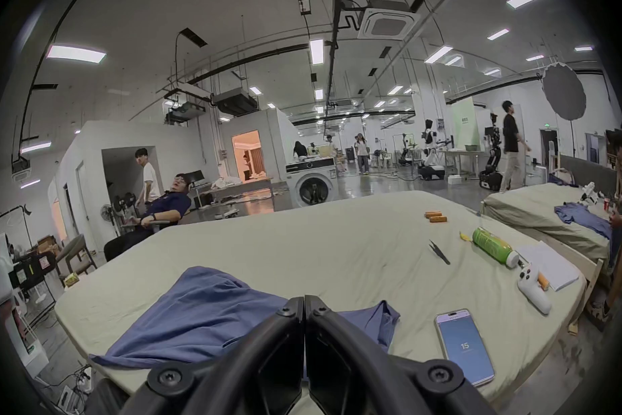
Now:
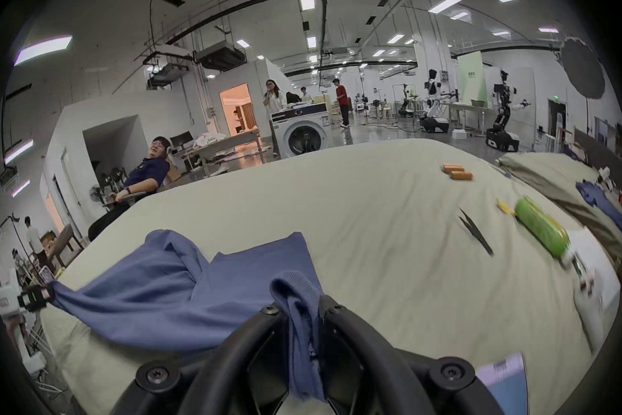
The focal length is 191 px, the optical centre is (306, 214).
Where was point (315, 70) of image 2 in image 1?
[320, 120]
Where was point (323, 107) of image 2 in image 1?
[330, 162]
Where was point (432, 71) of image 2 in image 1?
[428, 121]
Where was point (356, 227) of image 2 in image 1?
[362, 254]
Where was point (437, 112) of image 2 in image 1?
[434, 159]
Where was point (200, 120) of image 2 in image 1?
[212, 161]
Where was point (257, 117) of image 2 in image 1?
[265, 163]
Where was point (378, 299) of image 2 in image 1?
[377, 287]
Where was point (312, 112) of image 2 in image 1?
[321, 165]
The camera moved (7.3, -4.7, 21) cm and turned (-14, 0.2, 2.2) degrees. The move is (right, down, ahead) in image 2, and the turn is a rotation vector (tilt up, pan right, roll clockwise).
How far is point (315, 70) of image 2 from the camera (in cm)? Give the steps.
In image 1: (320, 120)
Lens distortion: too large to triangulate
Estimated depth ≈ 646.5 cm
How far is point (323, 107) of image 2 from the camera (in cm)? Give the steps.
In image 1: (330, 162)
Lens distortion: too large to triangulate
Estimated depth ≈ 175.9 cm
